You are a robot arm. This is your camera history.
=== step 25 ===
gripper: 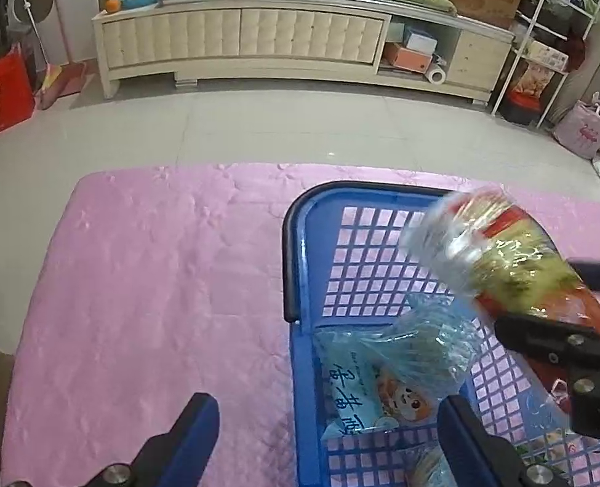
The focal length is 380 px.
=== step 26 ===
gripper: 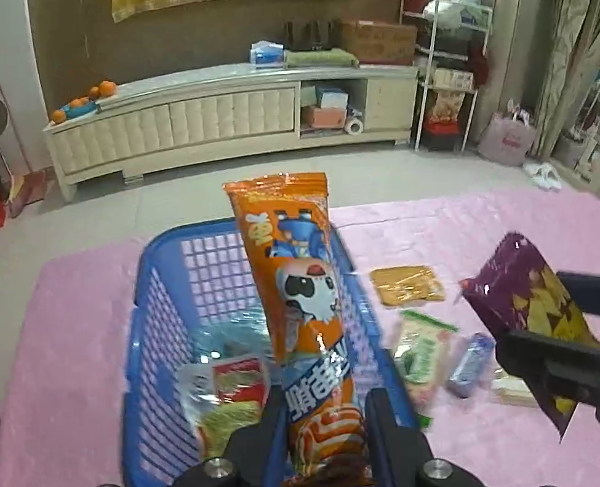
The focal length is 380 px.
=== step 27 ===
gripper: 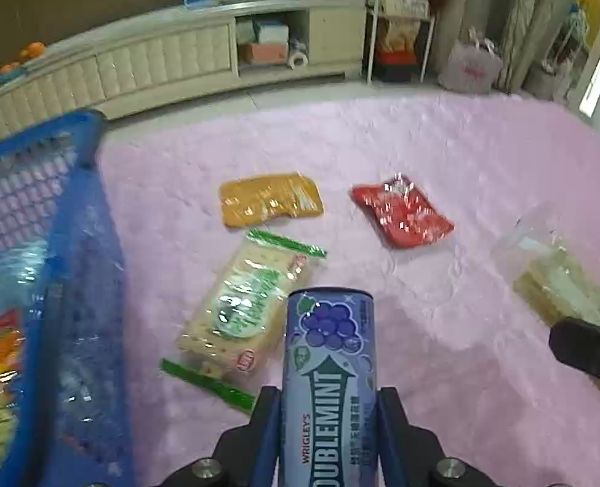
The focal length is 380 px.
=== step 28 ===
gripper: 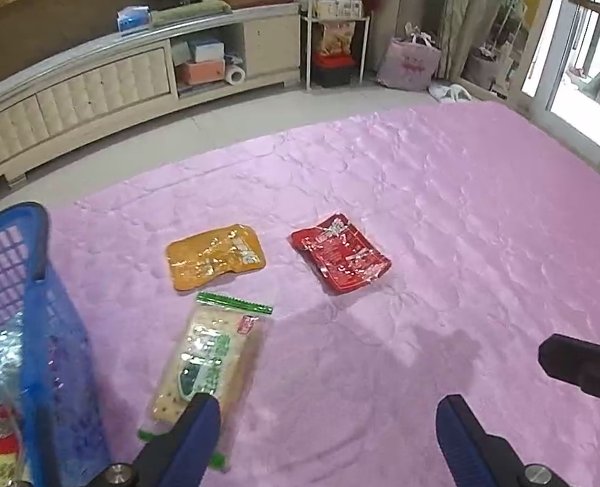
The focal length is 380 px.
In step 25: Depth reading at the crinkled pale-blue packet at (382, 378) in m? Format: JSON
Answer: {"value_m": 0.228}
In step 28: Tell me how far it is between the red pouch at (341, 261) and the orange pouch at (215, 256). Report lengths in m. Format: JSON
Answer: {"value_m": 0.115}
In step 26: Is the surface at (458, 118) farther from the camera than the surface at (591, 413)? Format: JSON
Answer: {"value": true}
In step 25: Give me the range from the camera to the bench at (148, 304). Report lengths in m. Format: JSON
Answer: {"value_m": 0.295}
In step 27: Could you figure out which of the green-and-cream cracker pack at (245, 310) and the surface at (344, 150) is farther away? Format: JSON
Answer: {"value": "surface at (344, 150)"}
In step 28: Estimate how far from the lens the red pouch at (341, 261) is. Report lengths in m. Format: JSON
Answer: {"value_m": 0.332}
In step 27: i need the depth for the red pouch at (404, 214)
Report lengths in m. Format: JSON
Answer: {"value_m": 0.315}
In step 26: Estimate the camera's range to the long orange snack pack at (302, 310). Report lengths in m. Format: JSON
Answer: {"value_m": 0.099}
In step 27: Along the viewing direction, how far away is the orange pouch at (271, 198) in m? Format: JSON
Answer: {"value_m": 0.333}
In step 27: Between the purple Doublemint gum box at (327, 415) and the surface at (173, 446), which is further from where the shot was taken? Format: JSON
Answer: {"value": "surface at (173, 446)"}
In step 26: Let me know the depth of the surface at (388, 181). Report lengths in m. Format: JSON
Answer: {"value_m": 1.546}
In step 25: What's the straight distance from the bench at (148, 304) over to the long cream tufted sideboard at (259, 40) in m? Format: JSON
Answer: {"value_m": 1.283}
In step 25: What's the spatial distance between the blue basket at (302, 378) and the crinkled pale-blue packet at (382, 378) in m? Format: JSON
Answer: {"value_m": 0.105}
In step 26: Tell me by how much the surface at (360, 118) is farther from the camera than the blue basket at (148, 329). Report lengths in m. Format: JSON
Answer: {"value_m": 1.428}
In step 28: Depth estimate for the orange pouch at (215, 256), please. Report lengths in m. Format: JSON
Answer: {"value_m": 0.341}
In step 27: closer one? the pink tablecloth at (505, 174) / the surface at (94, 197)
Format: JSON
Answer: {"value": "surface at (94, 197)"}
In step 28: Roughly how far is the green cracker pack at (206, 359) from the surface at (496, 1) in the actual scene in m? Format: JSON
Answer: {"value_m": 2.418}
